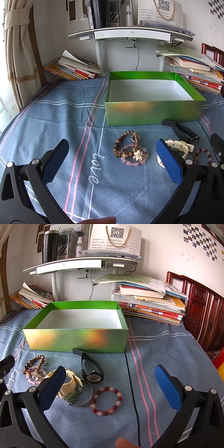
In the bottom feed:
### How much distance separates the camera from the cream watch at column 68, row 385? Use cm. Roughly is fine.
15 cm.

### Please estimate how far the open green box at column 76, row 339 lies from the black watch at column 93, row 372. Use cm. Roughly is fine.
9 cm.

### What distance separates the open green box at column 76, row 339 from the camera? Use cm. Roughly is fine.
23 cm.

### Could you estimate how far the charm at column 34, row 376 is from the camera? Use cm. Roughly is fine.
17 cm.

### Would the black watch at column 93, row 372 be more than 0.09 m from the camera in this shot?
Yes.

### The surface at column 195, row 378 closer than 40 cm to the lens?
Yes.

